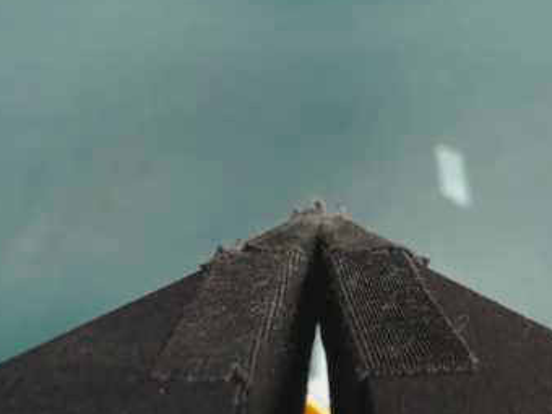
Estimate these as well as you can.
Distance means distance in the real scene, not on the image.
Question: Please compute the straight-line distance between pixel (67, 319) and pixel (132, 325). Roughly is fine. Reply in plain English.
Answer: Around 41 cm, point to point.

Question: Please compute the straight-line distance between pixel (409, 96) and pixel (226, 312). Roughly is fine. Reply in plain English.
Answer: Around 54 cm, point to point.

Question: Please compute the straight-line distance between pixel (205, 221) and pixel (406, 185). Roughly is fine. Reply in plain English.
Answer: Around 11 cm, point to point.

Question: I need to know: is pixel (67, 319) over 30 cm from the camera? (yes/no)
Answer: yes

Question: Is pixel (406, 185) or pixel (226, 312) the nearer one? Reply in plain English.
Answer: That's pixel (226, 312).

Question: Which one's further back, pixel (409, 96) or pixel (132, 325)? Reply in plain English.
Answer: My answer is pixel (409, 96).

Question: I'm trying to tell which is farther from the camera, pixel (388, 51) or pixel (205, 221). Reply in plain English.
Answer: The more distant is pixel (388, 51).

